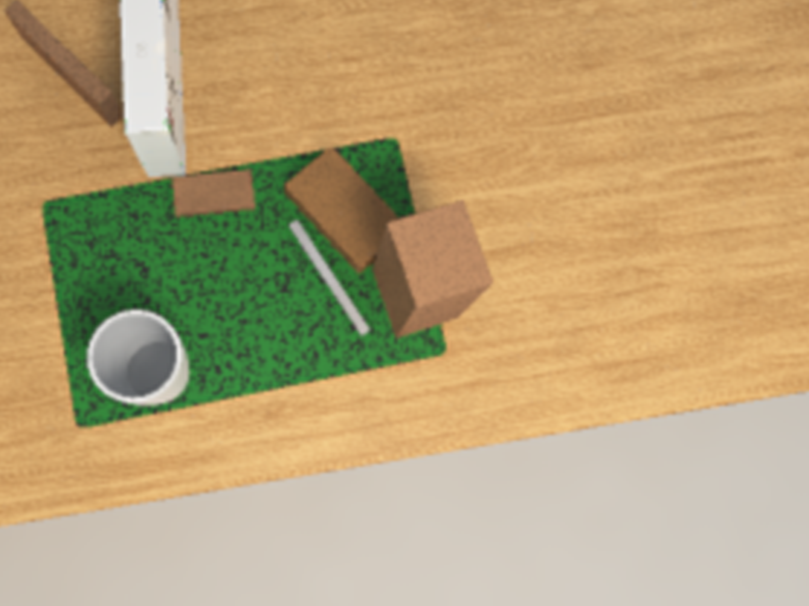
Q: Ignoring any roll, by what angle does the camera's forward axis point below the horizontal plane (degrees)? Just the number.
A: 76
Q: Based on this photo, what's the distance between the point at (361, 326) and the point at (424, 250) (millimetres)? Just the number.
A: 166
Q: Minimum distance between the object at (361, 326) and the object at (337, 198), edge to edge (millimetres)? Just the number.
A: 10
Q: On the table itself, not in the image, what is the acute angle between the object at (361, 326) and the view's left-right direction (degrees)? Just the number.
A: 56
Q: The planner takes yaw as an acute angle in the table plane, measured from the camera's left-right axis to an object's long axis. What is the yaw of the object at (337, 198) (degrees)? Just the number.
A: 47
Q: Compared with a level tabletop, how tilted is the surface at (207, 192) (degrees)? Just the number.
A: 0
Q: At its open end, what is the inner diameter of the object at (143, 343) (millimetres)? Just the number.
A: 72
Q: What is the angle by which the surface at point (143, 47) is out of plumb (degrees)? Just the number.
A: 90
